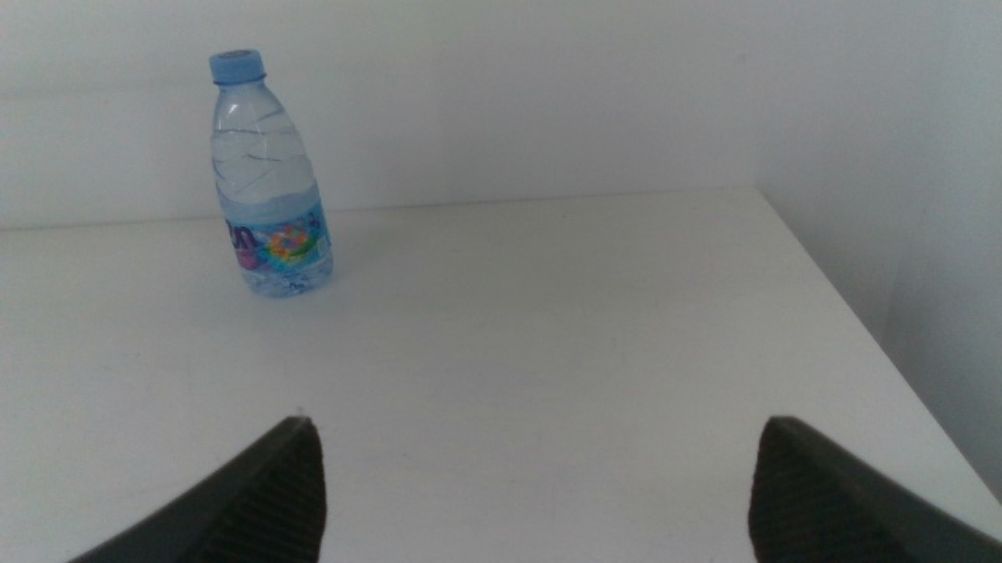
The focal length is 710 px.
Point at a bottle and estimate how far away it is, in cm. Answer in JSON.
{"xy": [266, 182], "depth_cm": 47.6}
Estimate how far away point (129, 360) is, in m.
0.458
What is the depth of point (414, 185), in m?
0.640
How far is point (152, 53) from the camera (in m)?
0.577
